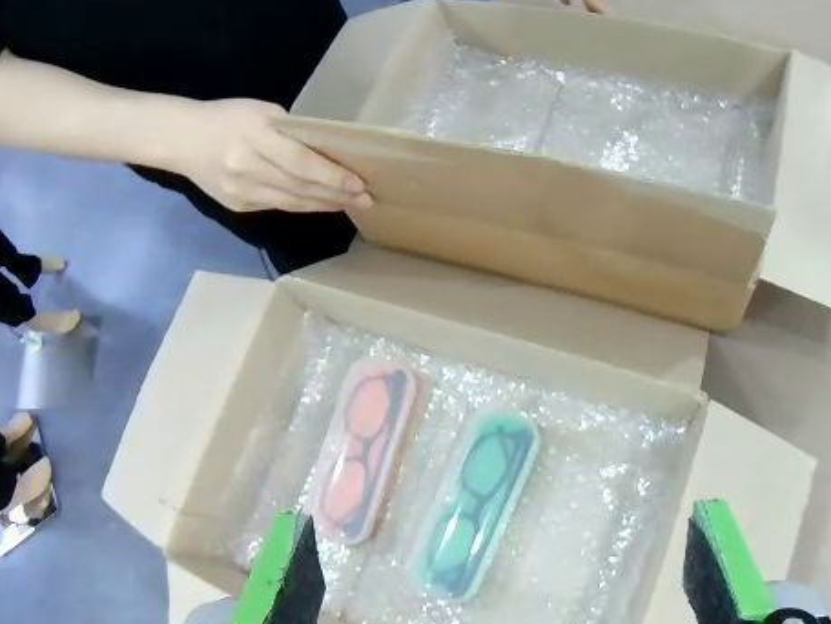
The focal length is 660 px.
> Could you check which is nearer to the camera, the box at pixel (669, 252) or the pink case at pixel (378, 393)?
The box is nearer the lens.
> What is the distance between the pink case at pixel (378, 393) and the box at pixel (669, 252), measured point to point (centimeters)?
Roughly 25.4 centimeters.
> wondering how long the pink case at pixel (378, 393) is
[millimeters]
It's 154 millimeters long.
